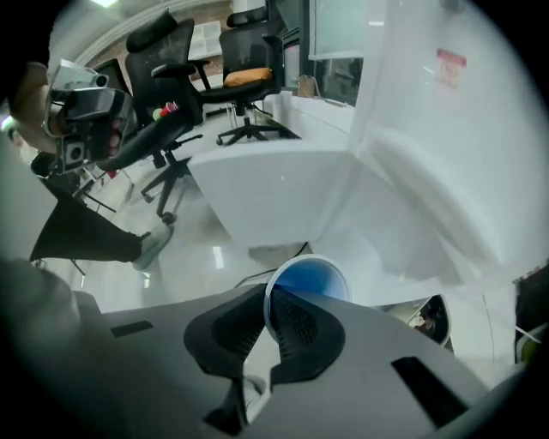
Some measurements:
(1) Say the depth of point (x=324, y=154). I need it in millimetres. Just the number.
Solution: 210
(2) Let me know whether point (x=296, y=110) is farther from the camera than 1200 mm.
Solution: No.
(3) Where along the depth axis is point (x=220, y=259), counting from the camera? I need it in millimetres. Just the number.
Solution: 487
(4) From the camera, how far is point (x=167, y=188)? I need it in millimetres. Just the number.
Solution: 576
